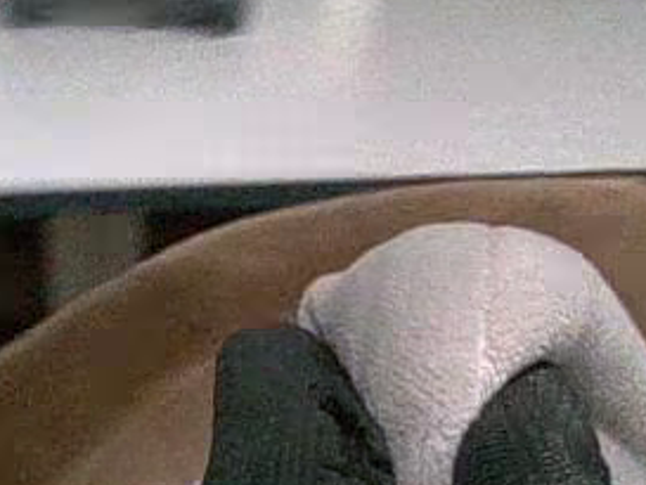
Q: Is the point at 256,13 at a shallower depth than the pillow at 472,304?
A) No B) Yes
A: A
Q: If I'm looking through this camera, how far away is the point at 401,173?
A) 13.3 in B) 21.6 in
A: B
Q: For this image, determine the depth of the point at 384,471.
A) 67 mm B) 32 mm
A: A
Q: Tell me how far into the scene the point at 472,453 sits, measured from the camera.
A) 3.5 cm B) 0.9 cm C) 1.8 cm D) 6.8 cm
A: D
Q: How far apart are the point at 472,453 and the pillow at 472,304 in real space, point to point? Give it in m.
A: 0.014 m
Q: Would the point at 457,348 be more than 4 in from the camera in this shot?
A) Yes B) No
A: B
